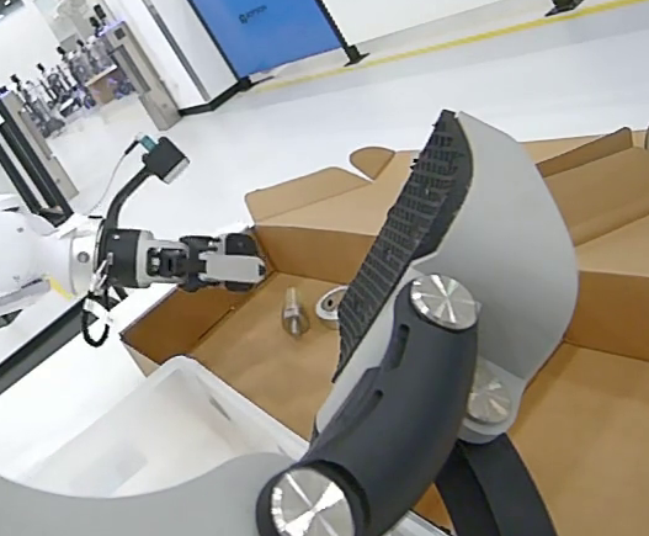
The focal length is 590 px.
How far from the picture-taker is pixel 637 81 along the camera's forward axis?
2.073 meters

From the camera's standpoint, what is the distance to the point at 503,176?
101 millimetres

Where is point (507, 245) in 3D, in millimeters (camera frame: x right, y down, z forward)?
(25, -4, 99)

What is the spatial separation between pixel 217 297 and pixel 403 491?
2.099 ft

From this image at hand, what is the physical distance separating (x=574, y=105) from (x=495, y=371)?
225.9 cm

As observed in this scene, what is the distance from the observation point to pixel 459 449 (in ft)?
0.324

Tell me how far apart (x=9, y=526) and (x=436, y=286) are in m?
0.060

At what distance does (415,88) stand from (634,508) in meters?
2.723

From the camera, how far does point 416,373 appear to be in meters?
0.084

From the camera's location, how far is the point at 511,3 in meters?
3.195

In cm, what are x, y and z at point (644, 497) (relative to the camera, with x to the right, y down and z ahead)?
(16.0, 11.4, 39.4)

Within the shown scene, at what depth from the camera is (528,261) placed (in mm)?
99

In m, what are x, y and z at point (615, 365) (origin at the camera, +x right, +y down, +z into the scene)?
(0.178, 0.057, 0.466)

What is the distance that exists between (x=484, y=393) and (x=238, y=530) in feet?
0.144

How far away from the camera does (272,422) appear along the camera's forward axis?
1.370 feet

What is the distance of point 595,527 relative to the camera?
0.393m

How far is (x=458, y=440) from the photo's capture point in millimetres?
99

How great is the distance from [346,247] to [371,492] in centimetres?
56.5
